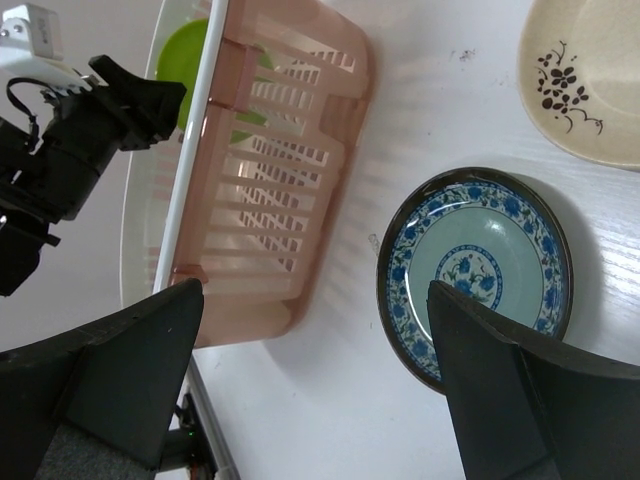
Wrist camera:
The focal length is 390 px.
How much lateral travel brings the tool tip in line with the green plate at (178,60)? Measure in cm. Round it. left 18 cm
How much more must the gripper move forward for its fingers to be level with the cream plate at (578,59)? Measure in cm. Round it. about 14 cm
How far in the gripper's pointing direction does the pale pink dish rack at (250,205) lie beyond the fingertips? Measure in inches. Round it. about 6 in
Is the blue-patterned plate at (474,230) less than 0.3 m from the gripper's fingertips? yes
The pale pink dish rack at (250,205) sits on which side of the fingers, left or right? left
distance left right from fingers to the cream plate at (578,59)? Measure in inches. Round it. right 6 in
